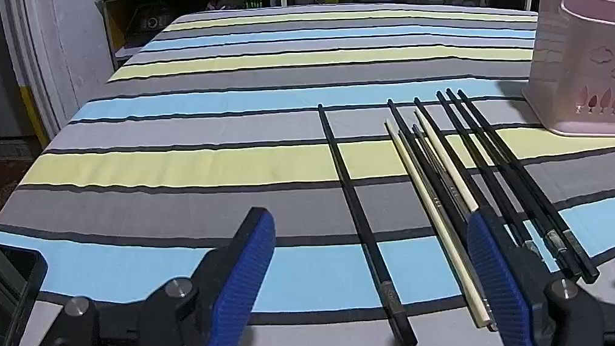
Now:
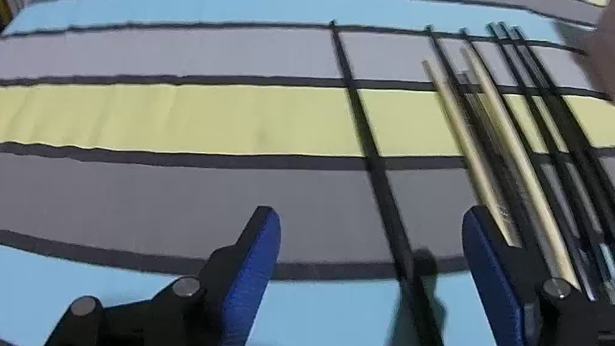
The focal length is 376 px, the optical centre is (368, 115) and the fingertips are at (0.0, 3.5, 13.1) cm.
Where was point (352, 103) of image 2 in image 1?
[333, 151]
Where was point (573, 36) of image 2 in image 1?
[514, 88]
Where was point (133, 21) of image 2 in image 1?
[178, 113]
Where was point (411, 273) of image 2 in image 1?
[370, 241]
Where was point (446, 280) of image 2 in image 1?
[394, 243]
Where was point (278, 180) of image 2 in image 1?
[284, 196]
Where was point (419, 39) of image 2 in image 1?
[382, 109]
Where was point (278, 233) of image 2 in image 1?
[273, 227]
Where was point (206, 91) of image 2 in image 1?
[235, 152]
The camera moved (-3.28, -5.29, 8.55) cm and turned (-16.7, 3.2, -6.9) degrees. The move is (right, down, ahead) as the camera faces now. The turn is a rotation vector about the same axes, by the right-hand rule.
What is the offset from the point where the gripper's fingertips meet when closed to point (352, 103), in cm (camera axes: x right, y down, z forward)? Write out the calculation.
Match in image 1: (333, 151)
Lens distortion: small
Without the rotation = (333, 151) rotated by (16.7, -3.2, 6.9) degrees = (313, 35)
Parallax in y = 35 - 103 = -68 px
Pixels from centre = 35 - 115 = -80 px
Depth = (focal length * move down - pixels from centre * move ahead) / parallax = (376 * (-5.29) - (-80) * 8.55) / (-68) = (-1989.04 - (-684)) / (-68) = -1305.04 / (-68) = 19.2 cm
Right of the camera = (x - centre x) * depth / focal length = (352 - 368) * 19.2 / 376 = -0.8 cm
Down from the camera = (y - centre y) * depth / focal length = (103 - 115) * 19.2 / 376 = -0.6 cm
Offset = (right, down, depth) - fingertips = (-0.8, -0.6, 19.2) - (0.0, 3.5, 13.1) = (-0.8, -4.1, 6.1) cm
Would closing now pinch that exact spot? no
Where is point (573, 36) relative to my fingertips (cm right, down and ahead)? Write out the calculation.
Match in image 1: (514, 88)
Lens distortion: too large to triangulate
Depth ≈ 28.9 cm
Right of the camera ≈ 18.0 cm
Down from the camera ≈ -7.0 cm
Offset = (right, down, depth) - fingertips = (18.0, -7.0, 28.9) - (0.0, 3.5, 13.1) = (18.0, -10.5, 15.8) cm
Would closing now pinch that exact spot? no
